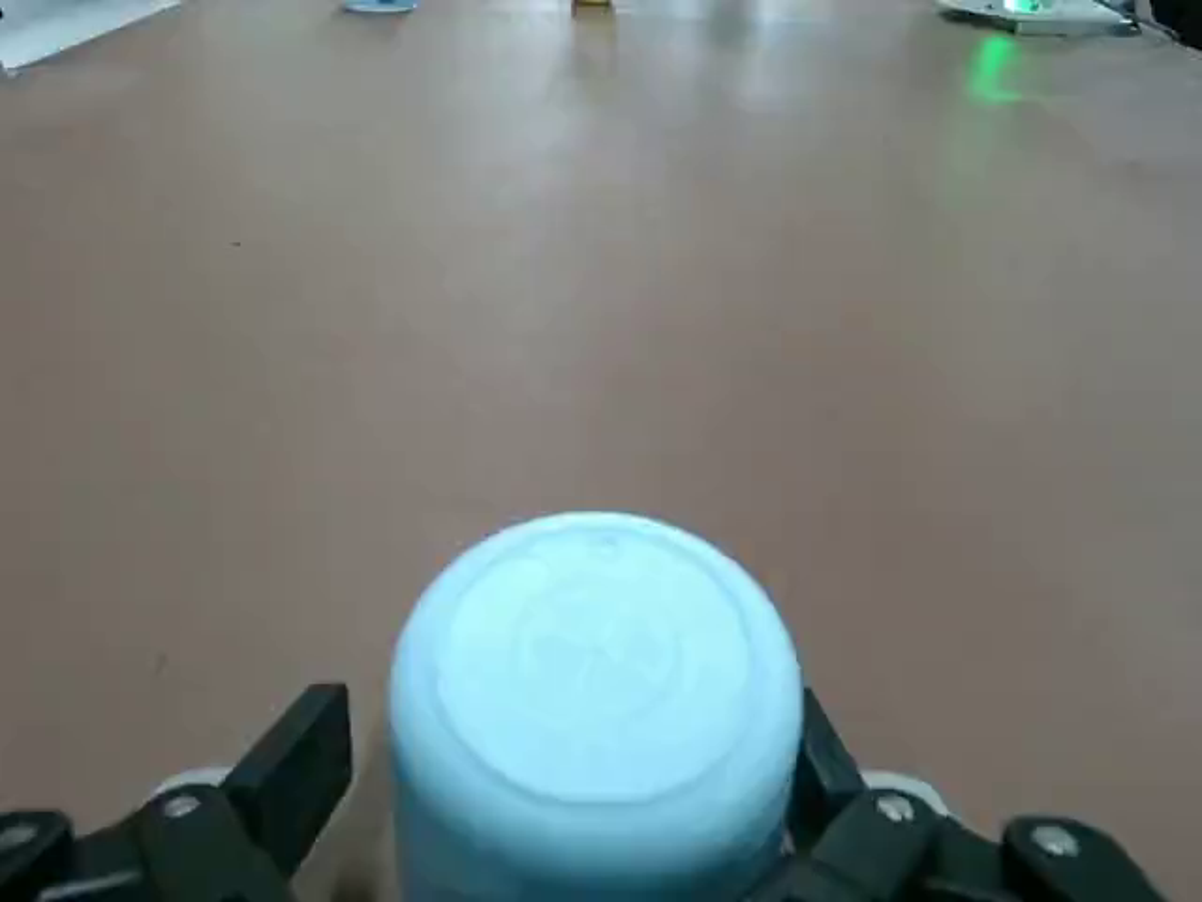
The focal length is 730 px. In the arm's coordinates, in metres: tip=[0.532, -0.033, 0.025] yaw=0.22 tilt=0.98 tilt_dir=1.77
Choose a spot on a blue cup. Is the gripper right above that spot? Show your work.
Blue cup: at (600, 677)
Spot straight below the gripper: (565, 697)
Offset right in the image ~ 0.007 m
Offset up in the image ~ -0.027 m (as if seen from straight overhead; perspective puts the point's pixel above the landing spot)
Image right, in the arm's axes = (cos(yaw), sin(yaw)) = (cos(0.22), sin(0.22)) = (0.976, 0.218)
Image up, in the arm's axes = (-sin(yaw), cos(yaw)) = (-0.218, 0.976)
Move = offset right * image right + offset up * image up = 0.007 * (0.976, 0.218) + (-0.027) * (-0.218, 0.976) = (0.013, -0.025) m
Goal = tip + move = (0.532, -0.033) + (0.013, -0.025) = (0.545, -0.058) m
Length of the move = sqrt(0.013**2 + (-0.025)**2) = 0.028 m
Lined up (within 0.02 m)? 0.028 >= 0.02, so no
